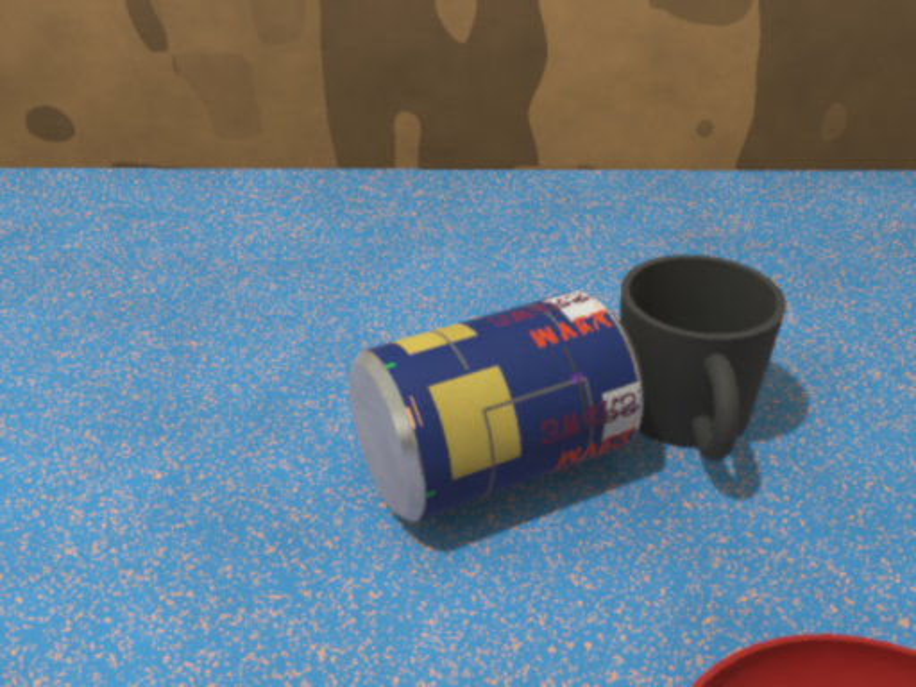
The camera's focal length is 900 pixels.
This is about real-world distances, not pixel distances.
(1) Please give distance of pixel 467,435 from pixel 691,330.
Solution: Around 16.3 cm
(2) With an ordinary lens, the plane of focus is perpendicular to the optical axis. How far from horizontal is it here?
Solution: Around 55°
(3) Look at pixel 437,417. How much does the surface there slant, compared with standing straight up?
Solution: Around 43°
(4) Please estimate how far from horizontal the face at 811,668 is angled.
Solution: Around 57°
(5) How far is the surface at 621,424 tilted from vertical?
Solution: Around 4°
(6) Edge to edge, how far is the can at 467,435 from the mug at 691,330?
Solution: Around 1.2 cm
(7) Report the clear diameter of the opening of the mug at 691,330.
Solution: Around 6.6 cm
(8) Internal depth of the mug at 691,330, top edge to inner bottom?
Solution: Around 6.1 cm
